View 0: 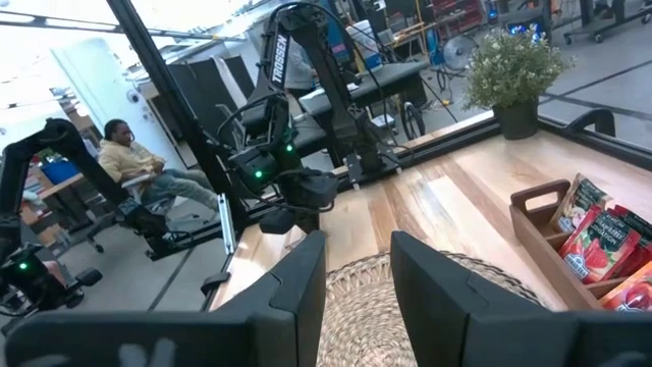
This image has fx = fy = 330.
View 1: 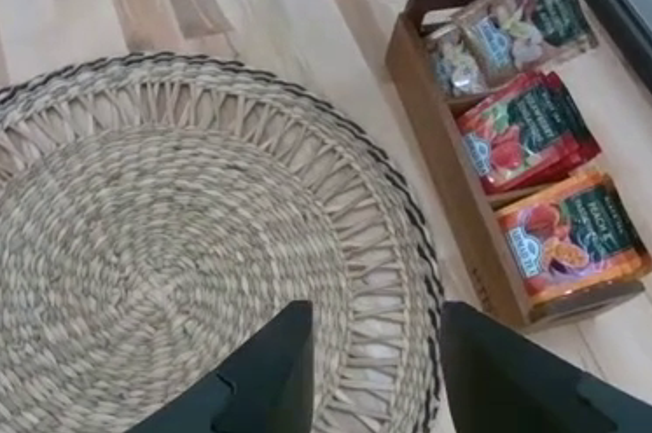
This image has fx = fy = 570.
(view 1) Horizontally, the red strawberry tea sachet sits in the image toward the right.
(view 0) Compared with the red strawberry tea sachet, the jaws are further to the left in the image.
